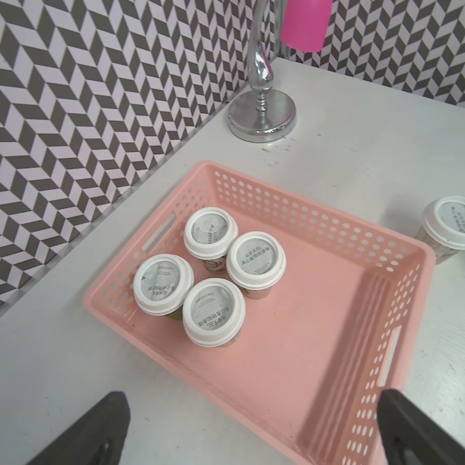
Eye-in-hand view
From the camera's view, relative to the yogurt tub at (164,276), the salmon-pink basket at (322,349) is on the right.
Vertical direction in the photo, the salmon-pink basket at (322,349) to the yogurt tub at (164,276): up.
